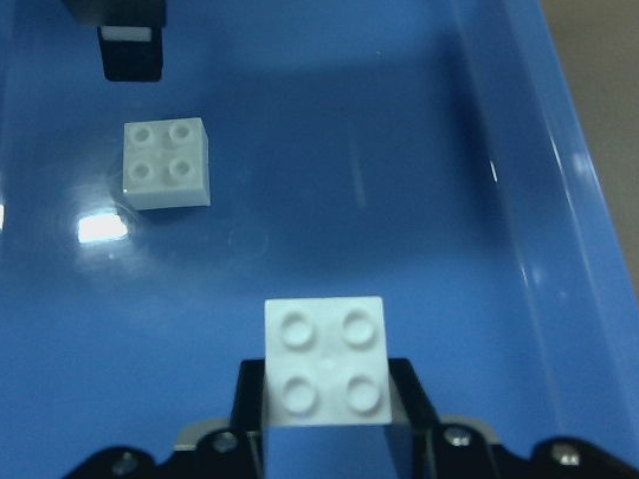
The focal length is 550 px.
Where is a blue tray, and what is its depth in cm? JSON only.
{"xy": [365, 62], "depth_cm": 26.0}
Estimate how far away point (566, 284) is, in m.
0.201
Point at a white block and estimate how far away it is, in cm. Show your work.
Pixel: (327, 369)
Edges: (325, 298), (329, 424)
Size in the image = sqrt((329 - 325)**2 + (424 - 298)**2) = 126 px
Physical size ~ 3.1 cm
Depth = focal length * physical size / size in the image = 550 * 3.1 / 126 = 13.5 cm
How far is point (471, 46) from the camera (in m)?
0.257
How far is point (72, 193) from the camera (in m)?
0.237
